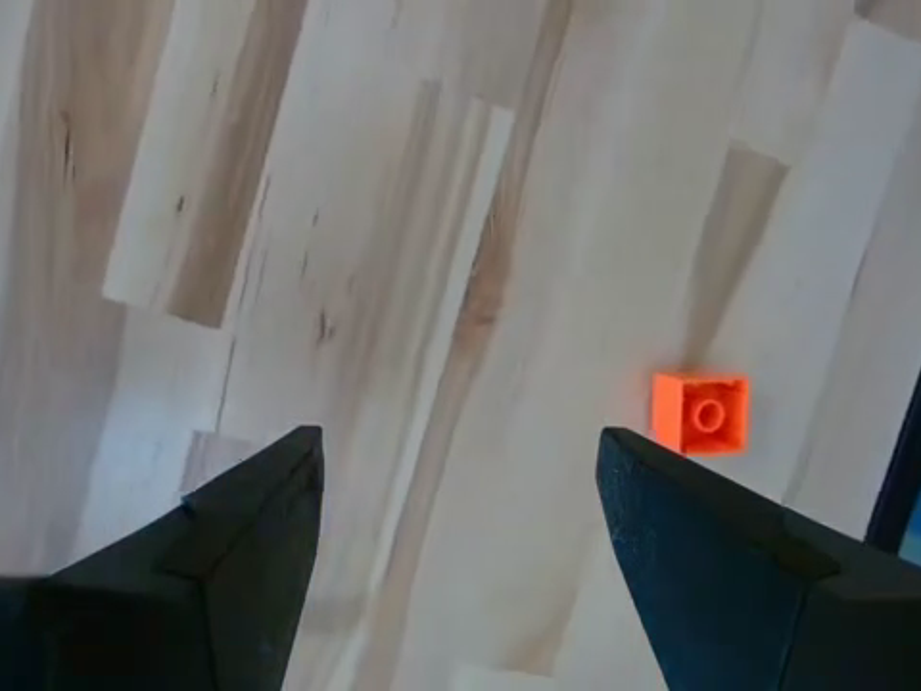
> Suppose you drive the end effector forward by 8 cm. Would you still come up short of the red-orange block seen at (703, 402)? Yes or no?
yes
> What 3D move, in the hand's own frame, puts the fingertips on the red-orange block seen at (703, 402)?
You'd move 106 mm right, 50 mm down and 133 mm forward.
